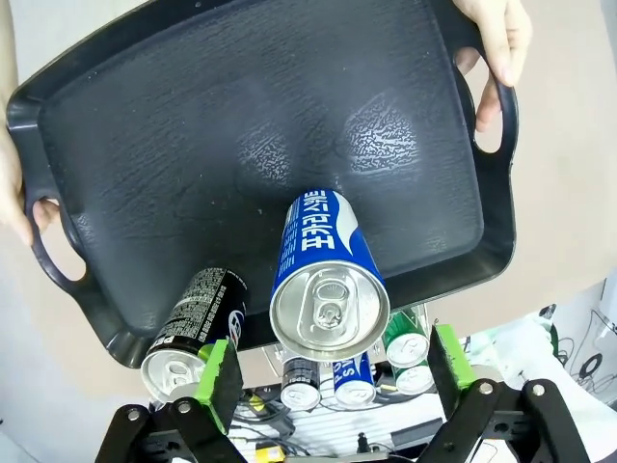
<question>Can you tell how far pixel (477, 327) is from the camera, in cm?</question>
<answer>54.5 centimetres</answer>
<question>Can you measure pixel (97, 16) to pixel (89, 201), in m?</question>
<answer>0.315 metres</answer>
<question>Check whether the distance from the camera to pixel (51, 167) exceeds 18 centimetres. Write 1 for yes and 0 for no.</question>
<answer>1</answer>
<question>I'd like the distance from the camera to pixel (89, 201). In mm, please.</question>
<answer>275 millimetres</answer>
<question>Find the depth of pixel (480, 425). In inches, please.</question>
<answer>3.5 inches</answer>
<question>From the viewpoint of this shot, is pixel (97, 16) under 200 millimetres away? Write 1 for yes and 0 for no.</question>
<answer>0</answer>
